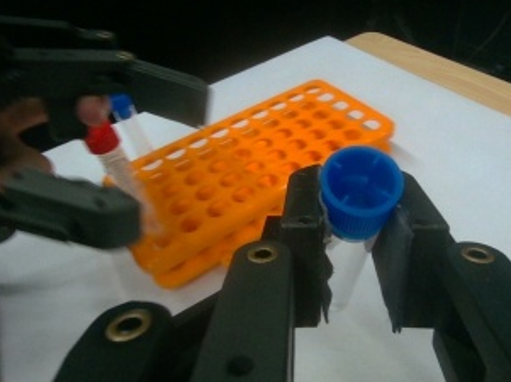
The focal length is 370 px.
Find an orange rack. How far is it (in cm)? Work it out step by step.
Location: (292, 145)
Edge pixels: (161, 221), (379, 113)
Size in the image = √((379 − 161)² + (221 − 113)²) = 243 px
Actual size ≈ 21.3 cm
Depth = focal length × actual size ÷ size in the image = 370 × 21.3 ÷ 243 = 32.4 cm
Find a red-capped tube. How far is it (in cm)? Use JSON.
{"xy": [106, 140], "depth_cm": 23.8}
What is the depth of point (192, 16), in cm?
105.0
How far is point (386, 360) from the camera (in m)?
0.237
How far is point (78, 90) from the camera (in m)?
0.175
